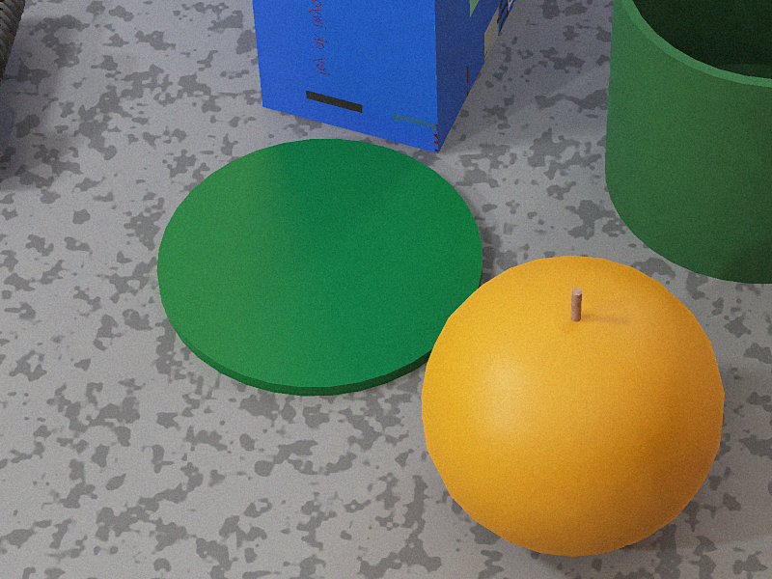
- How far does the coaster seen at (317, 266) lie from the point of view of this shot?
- 72.2 cm.
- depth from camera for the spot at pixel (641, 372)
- 61.6 cm.
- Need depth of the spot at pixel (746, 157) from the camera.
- 68.0 cm.
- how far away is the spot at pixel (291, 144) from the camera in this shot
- 75.3 cm.
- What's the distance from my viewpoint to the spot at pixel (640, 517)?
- 62.6 cm.
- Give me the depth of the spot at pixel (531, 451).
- 61.4 cm.
